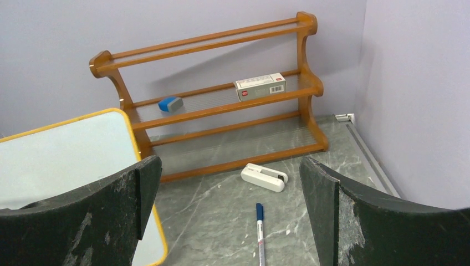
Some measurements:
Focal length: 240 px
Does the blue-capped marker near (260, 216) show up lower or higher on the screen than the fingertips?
The blue-capped marker near (260, 216) is lower in the shot.

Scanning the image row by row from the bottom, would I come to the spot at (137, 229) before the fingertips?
Yes.

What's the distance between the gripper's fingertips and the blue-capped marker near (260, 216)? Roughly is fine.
That's about 363 mm.

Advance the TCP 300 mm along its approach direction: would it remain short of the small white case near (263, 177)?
no

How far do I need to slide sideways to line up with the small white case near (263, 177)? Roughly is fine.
59 mm to the right, more or less.

